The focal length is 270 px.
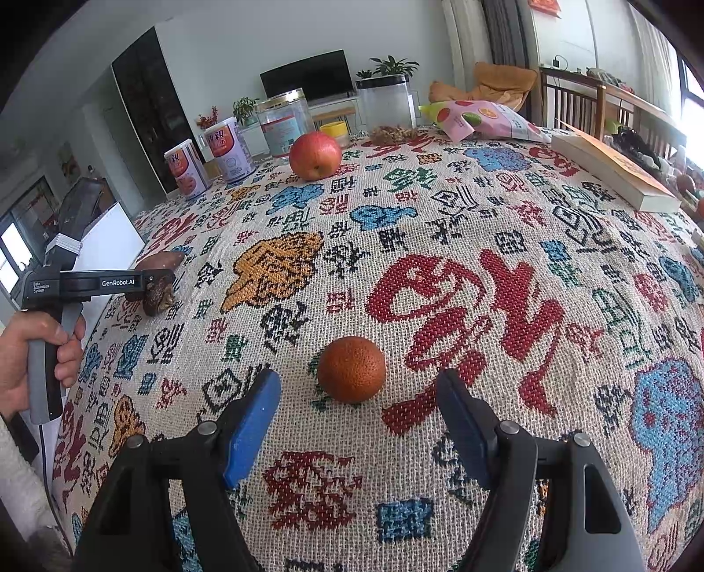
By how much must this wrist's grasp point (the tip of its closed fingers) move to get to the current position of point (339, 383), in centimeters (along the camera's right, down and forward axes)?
(-0.8, -0.1, -1.4)

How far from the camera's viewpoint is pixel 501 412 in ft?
0.35

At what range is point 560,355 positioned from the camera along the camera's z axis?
0.372 ft

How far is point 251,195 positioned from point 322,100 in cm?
260.3

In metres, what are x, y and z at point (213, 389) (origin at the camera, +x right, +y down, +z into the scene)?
(-0.090, 0.055, 0.149)

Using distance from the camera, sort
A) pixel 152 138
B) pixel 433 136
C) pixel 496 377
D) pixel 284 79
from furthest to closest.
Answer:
pixel 152 138 > pixel 284 79 > pixel 433 136 > pixel 496 377

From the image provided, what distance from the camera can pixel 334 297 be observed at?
17.9 cm

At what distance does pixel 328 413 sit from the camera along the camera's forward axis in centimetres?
12.6

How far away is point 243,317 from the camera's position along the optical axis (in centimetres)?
18.5

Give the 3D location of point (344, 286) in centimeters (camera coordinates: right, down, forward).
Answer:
(-0.8, -1.1, 18.3)

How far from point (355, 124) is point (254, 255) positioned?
8.485ft

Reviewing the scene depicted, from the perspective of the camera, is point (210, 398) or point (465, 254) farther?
point (465, 254)

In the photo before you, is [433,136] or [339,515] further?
[433,136]

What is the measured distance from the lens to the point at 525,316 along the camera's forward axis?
136 mm

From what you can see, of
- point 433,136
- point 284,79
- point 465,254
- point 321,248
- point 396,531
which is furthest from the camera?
point 284,79

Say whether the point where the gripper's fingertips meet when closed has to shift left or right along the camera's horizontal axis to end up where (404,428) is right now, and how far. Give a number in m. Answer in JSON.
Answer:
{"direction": "right", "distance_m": 0.021}

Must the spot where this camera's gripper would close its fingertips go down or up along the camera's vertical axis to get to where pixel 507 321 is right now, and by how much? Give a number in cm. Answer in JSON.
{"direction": "up", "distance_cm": 2.6}

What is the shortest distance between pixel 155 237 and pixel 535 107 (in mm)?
2561

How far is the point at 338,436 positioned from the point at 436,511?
0.06 m

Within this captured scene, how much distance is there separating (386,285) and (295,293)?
6.5 centimetres

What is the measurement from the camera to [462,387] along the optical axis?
0.306 ft

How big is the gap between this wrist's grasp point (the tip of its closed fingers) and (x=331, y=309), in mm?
57

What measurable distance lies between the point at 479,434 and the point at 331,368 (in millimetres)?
70

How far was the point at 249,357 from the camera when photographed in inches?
6.29

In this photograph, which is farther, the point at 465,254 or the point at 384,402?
the point at 465,254

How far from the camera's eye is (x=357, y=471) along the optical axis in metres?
0.10

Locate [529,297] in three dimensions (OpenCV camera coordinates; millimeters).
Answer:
(107, -3, 143)
